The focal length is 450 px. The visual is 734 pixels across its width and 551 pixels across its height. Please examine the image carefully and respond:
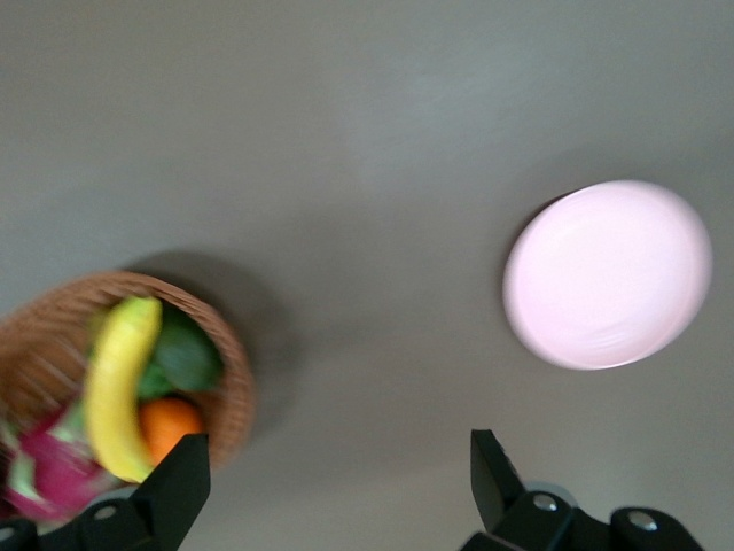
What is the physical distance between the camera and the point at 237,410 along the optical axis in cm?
45.2

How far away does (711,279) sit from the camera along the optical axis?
47.9 centimetres

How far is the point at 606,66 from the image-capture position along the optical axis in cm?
43.1

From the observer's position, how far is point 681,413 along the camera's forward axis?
0.517 m

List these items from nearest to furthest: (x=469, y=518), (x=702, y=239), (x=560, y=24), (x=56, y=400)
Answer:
(x=560, y=24) < (x=702, y=239) < (x=56, y=400) < (x=469, y=518)

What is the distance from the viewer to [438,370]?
510 mm

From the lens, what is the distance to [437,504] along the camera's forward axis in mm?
552

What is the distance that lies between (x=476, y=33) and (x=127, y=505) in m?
0.462

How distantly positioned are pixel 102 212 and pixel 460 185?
15.06 inches

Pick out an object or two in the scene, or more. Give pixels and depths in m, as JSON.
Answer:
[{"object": "pink plate", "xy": [607, 273], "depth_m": 0.472}, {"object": "banana", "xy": [118, 385], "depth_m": 0.414}]

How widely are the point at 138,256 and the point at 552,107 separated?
46.3 cm

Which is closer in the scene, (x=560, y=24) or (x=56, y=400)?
(x=560, y=24)

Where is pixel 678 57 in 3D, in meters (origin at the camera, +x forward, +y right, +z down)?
(0.429, 0.301, -0.214)

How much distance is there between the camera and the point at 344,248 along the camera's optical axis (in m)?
0.479

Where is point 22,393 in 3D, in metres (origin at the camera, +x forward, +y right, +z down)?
(0.500, -0.395, 0.132)

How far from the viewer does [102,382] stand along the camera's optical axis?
1.337 feet

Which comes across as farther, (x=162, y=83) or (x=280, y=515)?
(x=280, y=515)

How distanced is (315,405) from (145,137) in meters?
0.347
